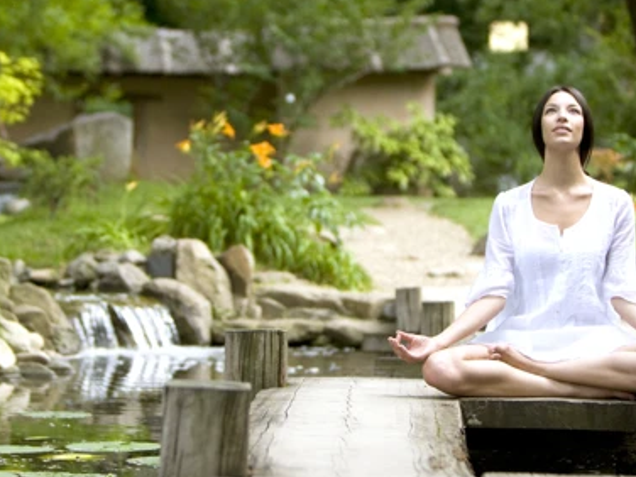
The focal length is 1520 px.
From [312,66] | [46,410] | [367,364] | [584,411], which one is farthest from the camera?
[312,66]

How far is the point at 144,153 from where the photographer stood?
1062 inches

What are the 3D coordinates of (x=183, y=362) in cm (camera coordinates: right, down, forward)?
(-100, 92, 1134)

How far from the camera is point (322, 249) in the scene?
14.4 m

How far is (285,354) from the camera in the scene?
241 inches

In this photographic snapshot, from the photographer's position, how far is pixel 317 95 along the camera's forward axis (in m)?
24.9

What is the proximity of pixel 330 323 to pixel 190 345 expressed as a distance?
1153 mm

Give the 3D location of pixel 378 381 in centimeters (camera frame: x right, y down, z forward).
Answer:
(25, 60, 641)

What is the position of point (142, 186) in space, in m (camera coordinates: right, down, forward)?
(-2.40, -0.71, 20.86)

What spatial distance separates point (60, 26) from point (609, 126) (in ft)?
31.8

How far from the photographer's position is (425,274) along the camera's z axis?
15116 millimetres

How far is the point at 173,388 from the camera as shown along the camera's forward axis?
3915mm

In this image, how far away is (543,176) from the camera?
602 centimetres

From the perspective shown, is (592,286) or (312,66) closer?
(592,286)

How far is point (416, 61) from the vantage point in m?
25.8

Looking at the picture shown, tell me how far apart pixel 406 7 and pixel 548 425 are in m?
20.1

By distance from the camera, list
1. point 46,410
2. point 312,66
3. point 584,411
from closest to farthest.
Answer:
1. point 584,411
2. point 46,410
3. point 312,66

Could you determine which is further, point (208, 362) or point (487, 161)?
point (487, 161)

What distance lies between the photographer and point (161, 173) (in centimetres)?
2680

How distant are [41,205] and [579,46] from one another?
50.3ft

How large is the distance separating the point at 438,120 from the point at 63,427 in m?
18.7

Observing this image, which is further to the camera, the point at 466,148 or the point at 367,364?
the point at 466,148

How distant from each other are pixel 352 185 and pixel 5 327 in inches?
550
